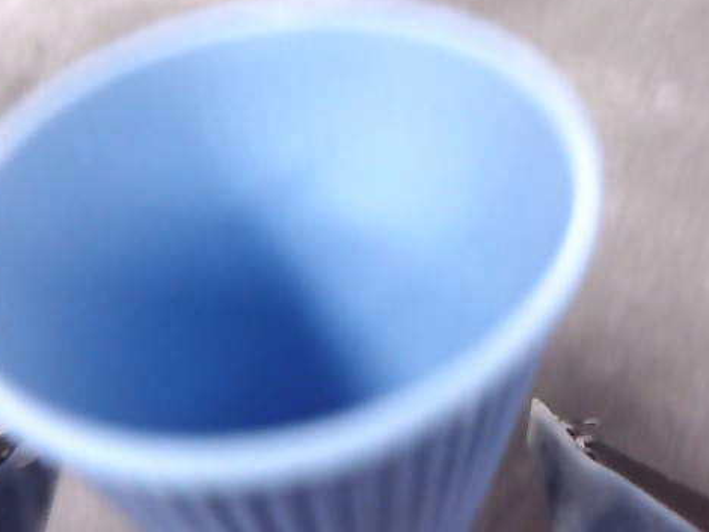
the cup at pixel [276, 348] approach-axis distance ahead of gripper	0.025 metres
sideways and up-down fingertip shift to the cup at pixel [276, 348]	0.006 metres left, 0.006 metres up
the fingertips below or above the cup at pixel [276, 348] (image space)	below
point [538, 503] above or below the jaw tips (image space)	below
